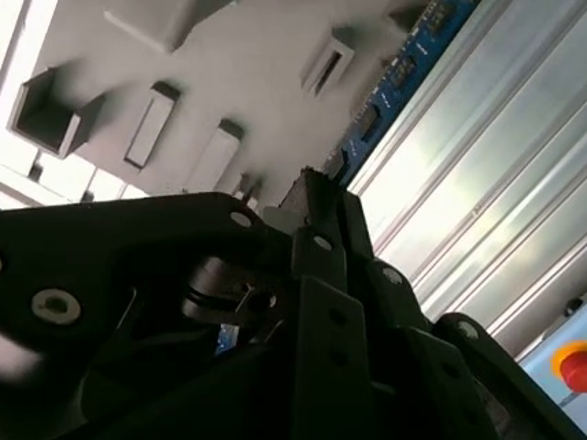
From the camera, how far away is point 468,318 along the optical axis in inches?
5.17

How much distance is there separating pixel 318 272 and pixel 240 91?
251mm

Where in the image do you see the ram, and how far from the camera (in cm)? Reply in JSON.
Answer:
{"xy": [410, 54], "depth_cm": 15.8}

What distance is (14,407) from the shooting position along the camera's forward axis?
0.07 meters

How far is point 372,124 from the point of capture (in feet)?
0.54

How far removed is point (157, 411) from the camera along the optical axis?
0.07 meters

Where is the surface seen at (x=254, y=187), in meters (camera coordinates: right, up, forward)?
(-0.026, 0.022, 0.369)

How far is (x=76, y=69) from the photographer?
341mm

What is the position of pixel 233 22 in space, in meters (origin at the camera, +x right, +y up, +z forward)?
(-0.035, 0.116, 0.325)

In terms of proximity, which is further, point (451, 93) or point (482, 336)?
point (451, 93)

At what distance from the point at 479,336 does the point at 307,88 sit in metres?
0.22

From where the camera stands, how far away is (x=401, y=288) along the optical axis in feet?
0.42

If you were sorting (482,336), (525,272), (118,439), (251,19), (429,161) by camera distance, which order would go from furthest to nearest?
(525,272) → (429,161) → (251,19) → (482,336) → (118,439)

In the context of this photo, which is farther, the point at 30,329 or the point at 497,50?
the point at 497,50

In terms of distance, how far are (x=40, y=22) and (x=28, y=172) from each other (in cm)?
10.5

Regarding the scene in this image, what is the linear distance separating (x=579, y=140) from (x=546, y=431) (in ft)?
0.99

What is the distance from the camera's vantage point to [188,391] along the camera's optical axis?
74mm

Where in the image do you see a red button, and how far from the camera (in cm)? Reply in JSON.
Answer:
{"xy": [582, 368], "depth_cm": 36.9}

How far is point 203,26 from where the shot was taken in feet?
1.07
